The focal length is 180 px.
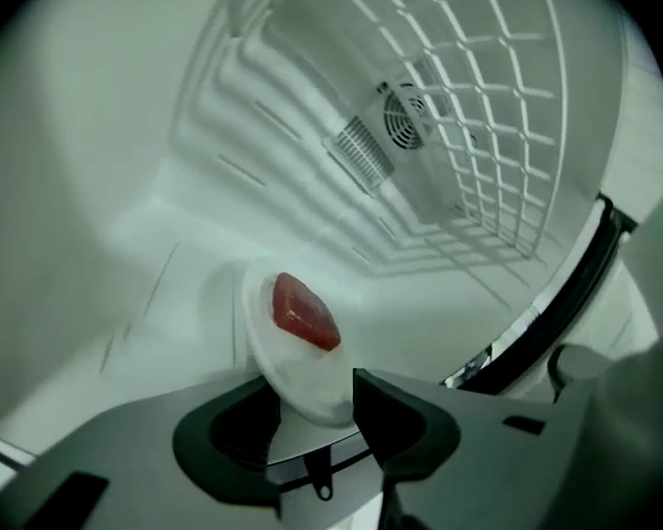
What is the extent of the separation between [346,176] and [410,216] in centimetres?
13.5

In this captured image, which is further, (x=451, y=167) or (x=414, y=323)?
(x=414, y=323)

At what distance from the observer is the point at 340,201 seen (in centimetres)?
22.2

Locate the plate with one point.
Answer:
[298, 361]

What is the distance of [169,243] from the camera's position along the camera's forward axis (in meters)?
0.120

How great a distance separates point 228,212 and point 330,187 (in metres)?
0.118

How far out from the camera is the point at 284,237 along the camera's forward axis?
0.218m

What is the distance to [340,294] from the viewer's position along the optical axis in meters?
0.301

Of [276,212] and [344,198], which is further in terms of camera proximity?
[344,198]

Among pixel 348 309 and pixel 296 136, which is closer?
pixel 296 136

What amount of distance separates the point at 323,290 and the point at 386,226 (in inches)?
5.44

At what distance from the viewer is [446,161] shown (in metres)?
0.192

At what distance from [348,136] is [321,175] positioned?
0.053m

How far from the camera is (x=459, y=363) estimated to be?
19.2 cm

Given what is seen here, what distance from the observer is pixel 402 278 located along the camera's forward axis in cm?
29.9

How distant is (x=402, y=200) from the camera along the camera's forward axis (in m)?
0.256

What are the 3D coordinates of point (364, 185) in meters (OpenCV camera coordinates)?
(0.042, -0.101, 0.220)

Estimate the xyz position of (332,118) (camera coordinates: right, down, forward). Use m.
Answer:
(0.002, -0.150, 0.160)
